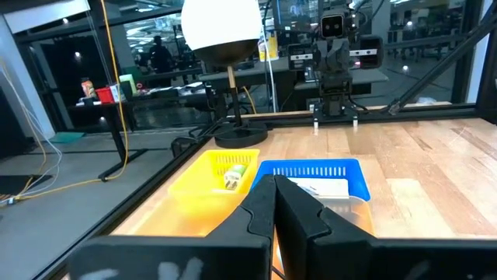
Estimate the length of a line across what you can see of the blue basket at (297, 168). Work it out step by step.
Actual size: about 15.9 cm
Opposite edges: (258, 169), (364, 180)
Size in the image = sqrt((364 - 258)^2 + (180 - 169)^2) = 107 px
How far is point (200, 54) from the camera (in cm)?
61.8
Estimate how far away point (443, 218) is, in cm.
32.7
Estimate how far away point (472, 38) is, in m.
0.58
